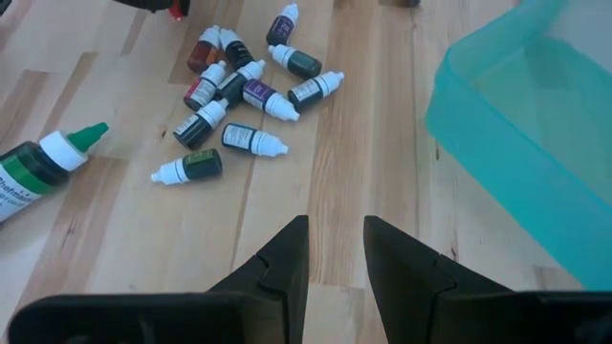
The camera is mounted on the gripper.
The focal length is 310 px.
Is the target, the bottle at pixel (36, 165), left or right of where the fingers are?
left
I need the approach-axis distance from the fingertips to the bottle at pixel (36, 165). In inches, please. Digits only.
4
